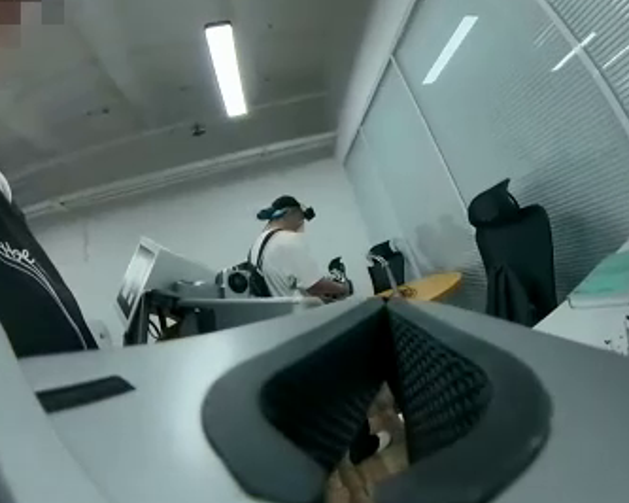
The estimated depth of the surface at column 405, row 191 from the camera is 2.45 m.
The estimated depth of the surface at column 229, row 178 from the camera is 4.08 m.
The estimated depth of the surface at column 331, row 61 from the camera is 3.06 m.
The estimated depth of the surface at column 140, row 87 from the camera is 3.03 m.
